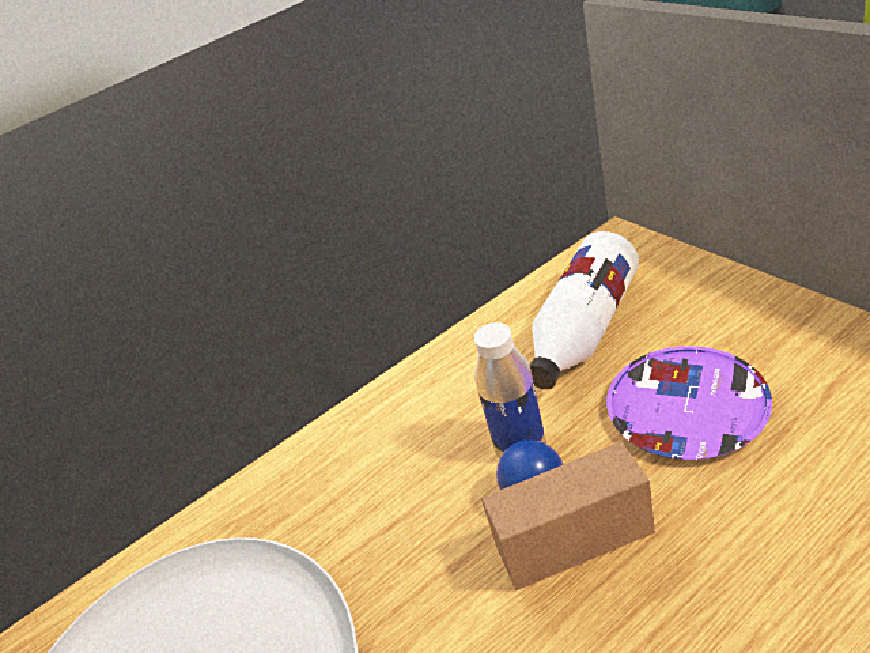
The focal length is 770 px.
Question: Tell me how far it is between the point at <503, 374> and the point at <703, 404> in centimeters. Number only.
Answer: 19.3

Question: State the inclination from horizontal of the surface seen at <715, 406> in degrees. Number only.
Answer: 0

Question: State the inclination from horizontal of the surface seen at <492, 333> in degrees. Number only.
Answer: 0

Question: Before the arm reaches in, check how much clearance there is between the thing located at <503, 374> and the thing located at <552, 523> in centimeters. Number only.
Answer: 6.9

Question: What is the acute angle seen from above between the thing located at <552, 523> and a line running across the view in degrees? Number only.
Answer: 17

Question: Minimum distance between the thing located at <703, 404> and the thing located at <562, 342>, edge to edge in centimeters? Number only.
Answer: 3.2

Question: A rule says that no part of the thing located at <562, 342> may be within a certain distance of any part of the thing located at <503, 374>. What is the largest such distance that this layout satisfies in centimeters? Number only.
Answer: 3.1

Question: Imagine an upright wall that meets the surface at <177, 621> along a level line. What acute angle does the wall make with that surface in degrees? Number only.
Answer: 90

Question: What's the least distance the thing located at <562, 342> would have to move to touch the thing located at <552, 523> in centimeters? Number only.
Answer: 12.0

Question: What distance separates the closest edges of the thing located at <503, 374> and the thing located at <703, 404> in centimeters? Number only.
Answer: 5.9

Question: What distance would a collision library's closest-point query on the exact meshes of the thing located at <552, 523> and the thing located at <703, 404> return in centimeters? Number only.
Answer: 3.9

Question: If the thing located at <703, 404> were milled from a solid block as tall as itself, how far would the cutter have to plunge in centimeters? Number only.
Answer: 0.9

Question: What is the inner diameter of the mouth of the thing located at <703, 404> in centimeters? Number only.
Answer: 13.0

